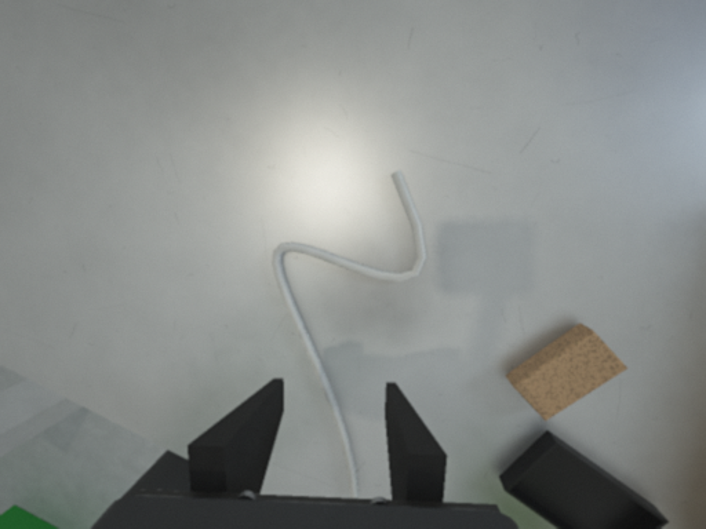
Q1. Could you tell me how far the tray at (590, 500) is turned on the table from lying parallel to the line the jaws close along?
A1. 33°

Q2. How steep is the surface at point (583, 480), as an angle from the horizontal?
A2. 0°

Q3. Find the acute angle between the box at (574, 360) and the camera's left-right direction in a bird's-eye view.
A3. 44°

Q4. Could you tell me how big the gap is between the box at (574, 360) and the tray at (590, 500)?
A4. 1.6 centimetres

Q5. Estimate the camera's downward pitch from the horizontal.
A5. 78°

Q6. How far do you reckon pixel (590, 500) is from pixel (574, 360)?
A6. 10.2 centimetres

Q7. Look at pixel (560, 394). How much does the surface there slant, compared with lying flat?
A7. 0°

